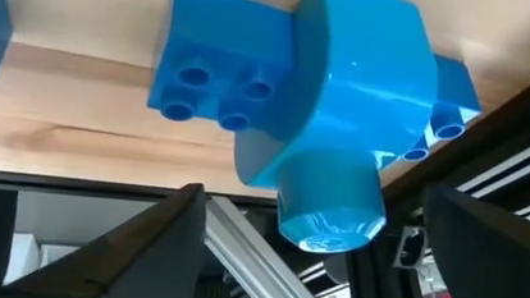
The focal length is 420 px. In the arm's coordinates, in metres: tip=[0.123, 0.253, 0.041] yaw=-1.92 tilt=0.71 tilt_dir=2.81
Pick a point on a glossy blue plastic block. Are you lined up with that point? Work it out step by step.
Glossy blue plastic block: pixel (343, 108)
Going straight down, the gripper lands at: (321, 199)
Gap right in the picture ≈ 0.003 m
Gap up in the picture ≈ 0.024 m
Picture right, in the arm's axes = (cos(yaw), sin(yaw)) = (cos(-1.92), sin(-1.92)) = (-0.342, -0.940)
Picture up, in the arm's axes = (-sin(yaw), cos(yaw)) = (0.940, -0.342)
Move = gap right × picture right + gap up × picture up = 0.003 × (-0.342, -0.940) + 0.024 × (0.940, -0.342) = (0.022, -0.011) m
Target = tip + move = (0.123, 0.253) + (0.022, -0.011) = (0.145, 0.242) m
Length of the move = √(0.022² + (-0.011)²) = 0.025 m
Lined up (within 0.02 m)? 0.025 ≥ 0.02, so no
